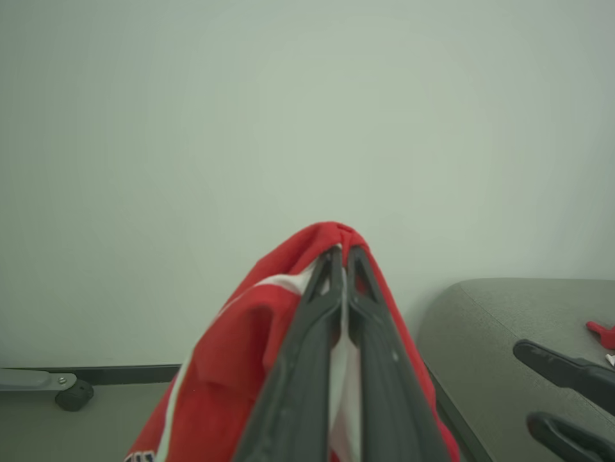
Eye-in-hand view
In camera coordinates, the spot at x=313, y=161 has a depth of 24.9 inches.
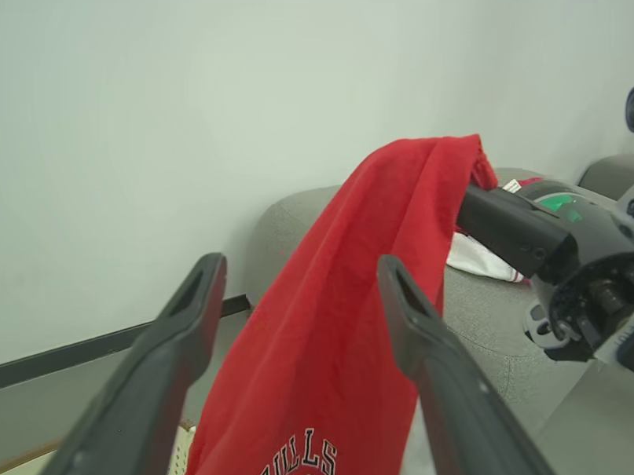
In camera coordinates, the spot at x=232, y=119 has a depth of 26.5 inches.
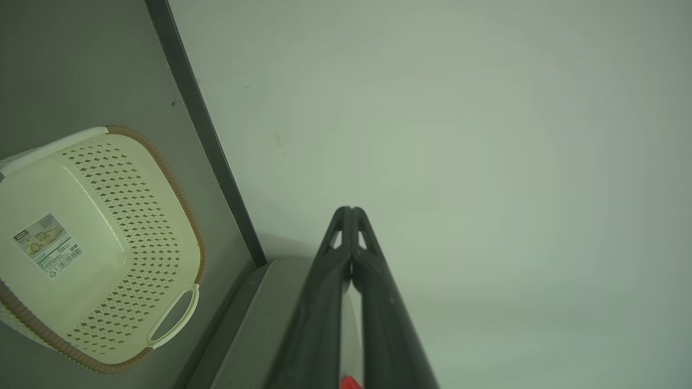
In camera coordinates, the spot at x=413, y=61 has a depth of 20.4 inches.
